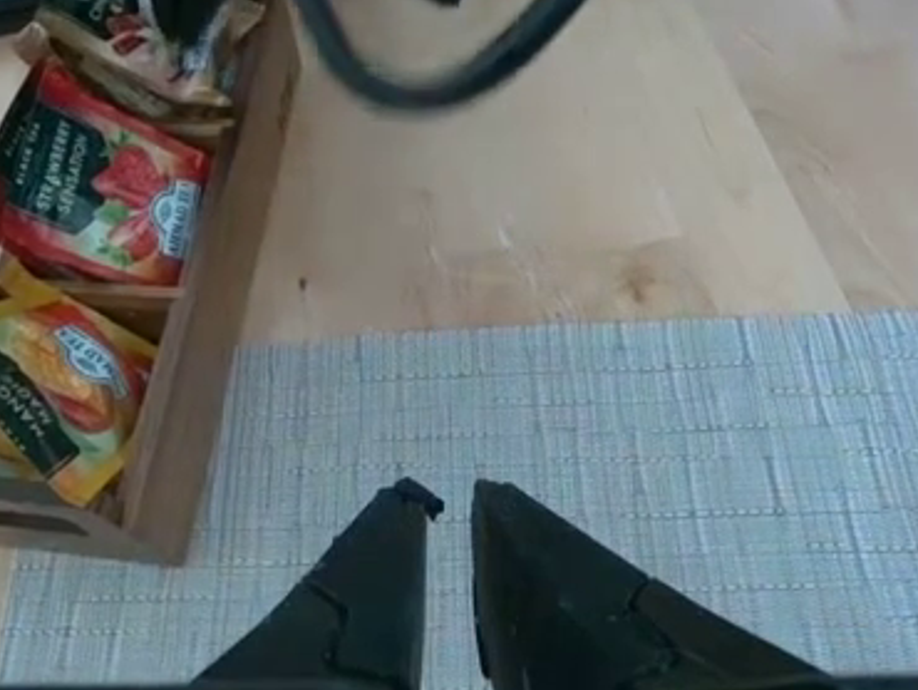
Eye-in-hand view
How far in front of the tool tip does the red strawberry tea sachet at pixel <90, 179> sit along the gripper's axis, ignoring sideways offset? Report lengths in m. 0.187 m.
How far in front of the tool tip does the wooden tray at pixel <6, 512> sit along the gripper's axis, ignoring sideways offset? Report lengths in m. 0.113 m.
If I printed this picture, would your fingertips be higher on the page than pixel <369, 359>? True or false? False.
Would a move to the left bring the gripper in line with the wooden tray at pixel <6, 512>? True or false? True.
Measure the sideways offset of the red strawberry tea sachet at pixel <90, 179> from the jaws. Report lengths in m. Left: 0.106 m.
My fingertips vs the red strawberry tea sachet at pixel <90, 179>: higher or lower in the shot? Lower.
